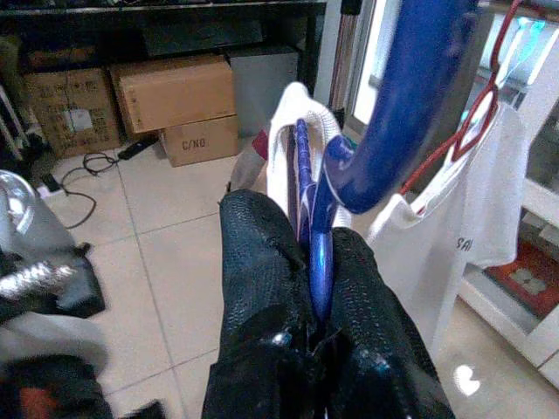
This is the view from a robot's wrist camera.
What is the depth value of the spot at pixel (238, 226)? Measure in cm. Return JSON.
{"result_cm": 8}

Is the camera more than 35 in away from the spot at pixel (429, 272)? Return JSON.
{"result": false}

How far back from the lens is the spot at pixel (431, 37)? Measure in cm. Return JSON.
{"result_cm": 4}

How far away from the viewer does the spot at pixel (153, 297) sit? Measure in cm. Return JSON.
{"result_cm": 107}

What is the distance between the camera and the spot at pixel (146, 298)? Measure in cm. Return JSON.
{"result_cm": 107}

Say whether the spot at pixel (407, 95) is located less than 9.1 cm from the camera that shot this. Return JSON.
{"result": true}

